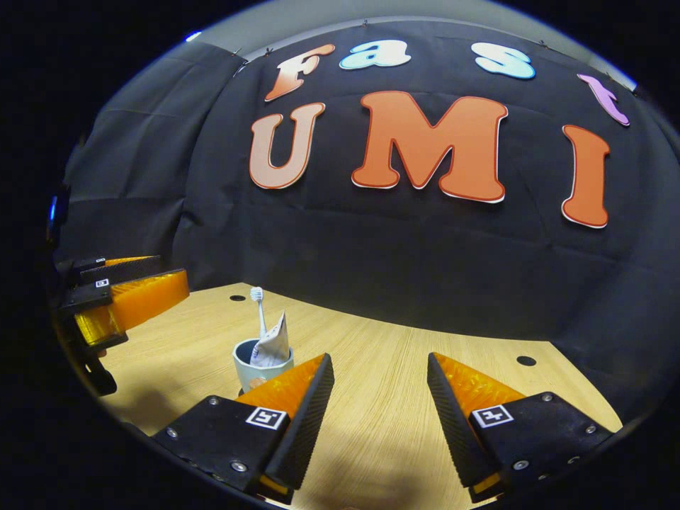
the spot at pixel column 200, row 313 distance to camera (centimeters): 58
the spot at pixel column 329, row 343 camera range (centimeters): 51
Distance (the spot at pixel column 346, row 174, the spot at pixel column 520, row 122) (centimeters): 49
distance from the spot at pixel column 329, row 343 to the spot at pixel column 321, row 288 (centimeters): 22
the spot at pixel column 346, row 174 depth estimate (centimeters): 57
